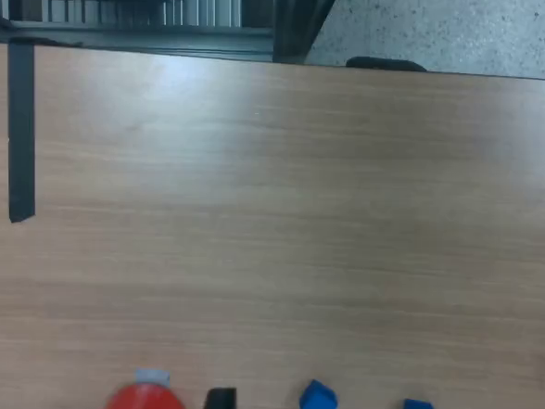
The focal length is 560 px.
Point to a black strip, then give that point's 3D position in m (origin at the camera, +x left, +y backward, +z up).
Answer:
[19,133], at (0.223, -0.510, 0.063)

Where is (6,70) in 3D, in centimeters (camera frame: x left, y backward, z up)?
(23.2, -50.2, 11.7)

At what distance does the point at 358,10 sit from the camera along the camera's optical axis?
4.081 feet

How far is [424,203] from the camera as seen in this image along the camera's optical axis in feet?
1.712

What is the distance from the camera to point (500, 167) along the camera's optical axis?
1.701 ft

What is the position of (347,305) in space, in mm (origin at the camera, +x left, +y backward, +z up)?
(-71, -534, -96)

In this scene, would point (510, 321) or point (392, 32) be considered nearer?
point (510, 321)

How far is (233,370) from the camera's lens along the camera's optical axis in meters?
0.541

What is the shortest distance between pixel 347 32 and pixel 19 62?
879 millimetres

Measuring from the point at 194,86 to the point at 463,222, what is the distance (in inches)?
10.84

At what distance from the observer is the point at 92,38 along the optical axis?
1060mm

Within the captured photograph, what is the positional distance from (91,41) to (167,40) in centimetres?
13.9

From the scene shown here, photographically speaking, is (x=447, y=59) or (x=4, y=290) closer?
(x=4, y=290)

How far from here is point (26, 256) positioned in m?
0.525

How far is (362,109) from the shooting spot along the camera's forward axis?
51.0cm

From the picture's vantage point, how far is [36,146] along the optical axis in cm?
51.2

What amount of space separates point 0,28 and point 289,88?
77.9 cm

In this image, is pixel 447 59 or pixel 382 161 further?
pixel 447 59
